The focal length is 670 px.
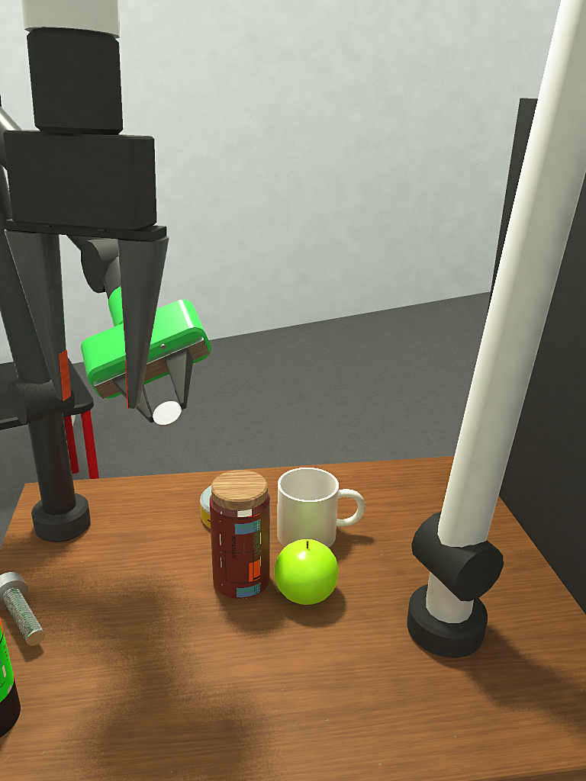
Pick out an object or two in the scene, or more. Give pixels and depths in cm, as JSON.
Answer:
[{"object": "jar", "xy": [240, 533], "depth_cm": 73.4}, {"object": "bolt", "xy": [19, 607], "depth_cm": 72.7}]

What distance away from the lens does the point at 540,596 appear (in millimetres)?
796

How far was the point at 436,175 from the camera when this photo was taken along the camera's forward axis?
12.931 feet

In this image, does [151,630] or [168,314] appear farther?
[151,630]

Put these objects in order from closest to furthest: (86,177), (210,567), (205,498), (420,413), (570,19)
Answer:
(86,177)
(570,19)
(210,567)
(205,498)
(420,413)

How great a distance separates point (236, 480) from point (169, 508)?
8.94 inches

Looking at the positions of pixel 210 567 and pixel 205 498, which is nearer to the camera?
pixel 210 567

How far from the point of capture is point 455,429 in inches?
109.37

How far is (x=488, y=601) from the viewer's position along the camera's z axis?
0.786 meters

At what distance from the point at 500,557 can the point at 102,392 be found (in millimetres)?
424

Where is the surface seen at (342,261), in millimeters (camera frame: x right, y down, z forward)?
(289, -745, 3861)

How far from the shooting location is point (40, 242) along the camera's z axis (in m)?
0.396

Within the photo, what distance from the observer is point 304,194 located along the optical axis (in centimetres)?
357.4

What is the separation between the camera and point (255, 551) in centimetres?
75.1

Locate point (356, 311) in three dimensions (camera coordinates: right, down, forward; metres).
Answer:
(0.387, -0.480, 4.052)

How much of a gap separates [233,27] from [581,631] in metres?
3.079

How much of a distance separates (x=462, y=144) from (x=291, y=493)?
11.733 feet

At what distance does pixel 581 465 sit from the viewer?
763 millimetres
